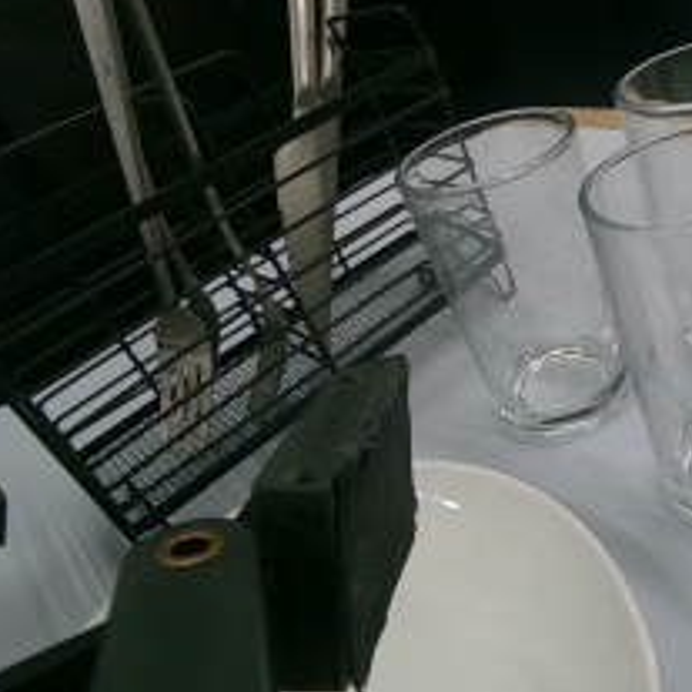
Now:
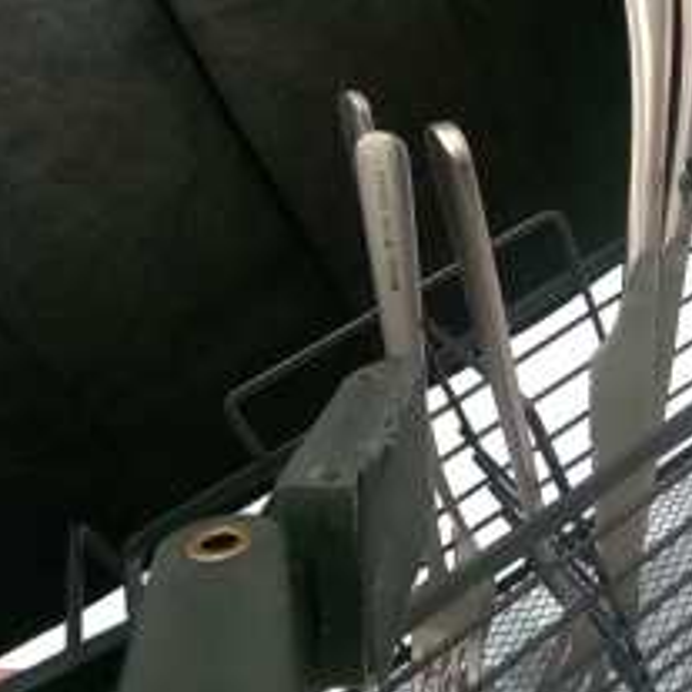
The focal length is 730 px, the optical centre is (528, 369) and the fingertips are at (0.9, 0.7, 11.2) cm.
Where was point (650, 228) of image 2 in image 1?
[309, 71]
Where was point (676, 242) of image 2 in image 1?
[331, 81]
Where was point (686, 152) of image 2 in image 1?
[330, 13]
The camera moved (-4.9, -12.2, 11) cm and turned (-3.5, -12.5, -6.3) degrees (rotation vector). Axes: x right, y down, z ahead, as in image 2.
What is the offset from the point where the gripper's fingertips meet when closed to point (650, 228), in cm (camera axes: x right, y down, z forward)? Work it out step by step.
In image 1: (309, 71)
Lens distortion: small
With the camera's turn undone = (309, 71) rotated by (3.5, 12.5, 6.3) degrees = (506, 16)
Shift in y = 16 - 228 = -212 px
Pixels from centre = 16 - 369 = -353 px
Depth = (focal length × move down - pixels from centre × move ahead) / shift = (730 × (-12.2) - (-353) × 11) / (-212) = (-8906 - (-3883)) / (-212) = -5023 / (-212) = 23.7 cm
Right of the camera = (x - centre x) × depth / focal length = (650 - 528) × 23.7 / 730 = 4.0 cm
Down from the camera = (y - centre y) × depth / focal length = (228 - 369) × 23.7 / 730 = -4.6 cm
Offset = (right, down, depth) - fingertips = (4.0, -4.6, 23.7) - (0.9, 0.7, 11.2) = (3.1, -5.3, 12.5) cm
Is that point where the fingertips would close? no
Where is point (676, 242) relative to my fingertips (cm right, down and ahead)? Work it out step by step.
In image 1: (331, 81)
Lens distortion: small
With the camera's turn undone = (331, 81) rotated by (3.5, 12.5, 6.3) degrees = (526, 26)
Shift in y = 26 - 242 = -216 px
Pixels from centre = 26 - 369 = -343 px
Depth = (focal length × move down - pixels from centre × move ahead) / shift = (730 × (-12.2) - (-343) × 11) / (-216) = (-8906 - (-3773)) / (-216) = -5133 / (-216) = 23.8 cm
Right of the camera = (x - centre x) × depth / focal length = (676 - 528) × 23.8 / 730 = 4.8 cm
Down from the camera = (y - centre y) × depth / focal length = (242 - 369) × 23.8 / 730 = -4.1 cm
Offset = (right, down, depth) - fingertips = (4.8, -4.1, 23.8) - (0.9, 0.7, 11.2) = (3.9, -4.8, 12.6) cm
Is that point where the fingertips would close? no
